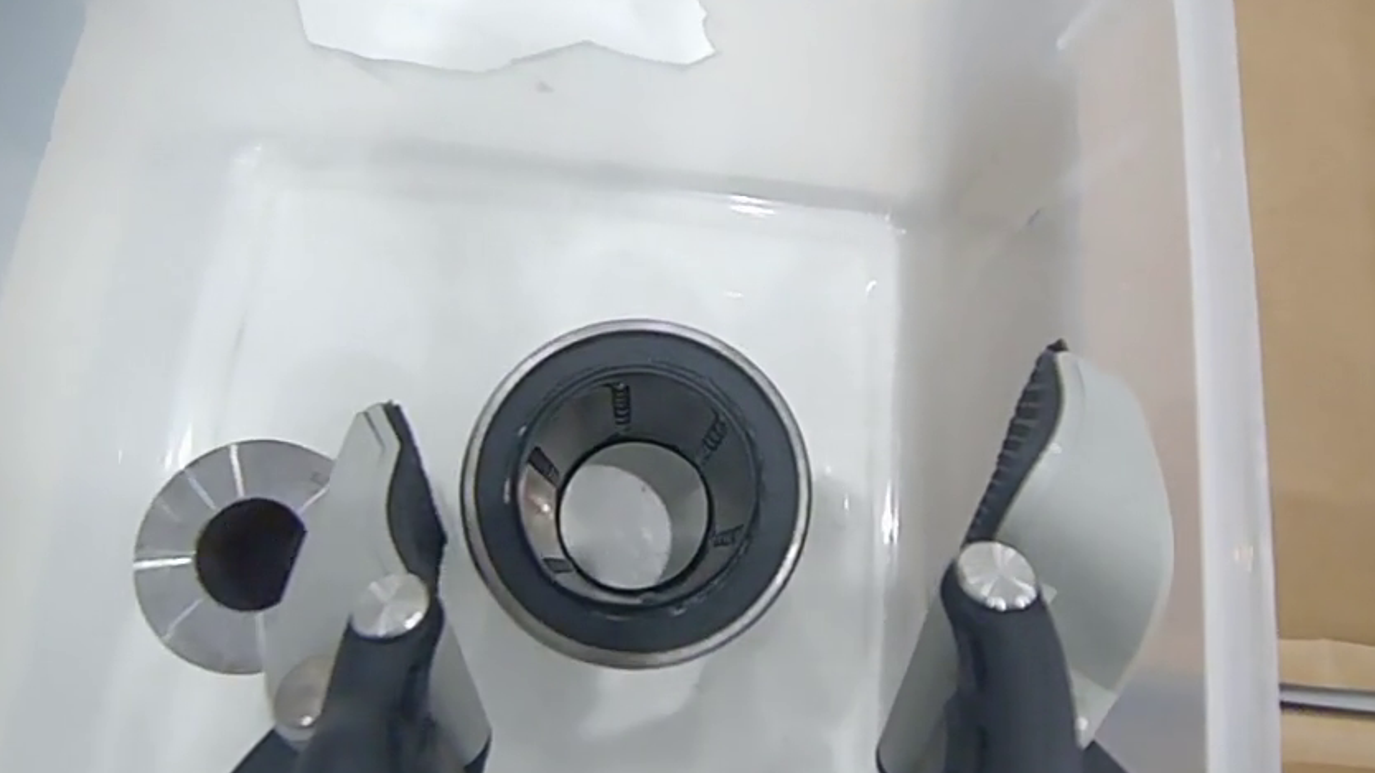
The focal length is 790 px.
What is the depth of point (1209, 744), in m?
0.091
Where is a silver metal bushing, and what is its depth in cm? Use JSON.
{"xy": [234, 554], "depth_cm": 13.1}
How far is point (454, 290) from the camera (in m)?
0.192
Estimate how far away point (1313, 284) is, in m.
0.214
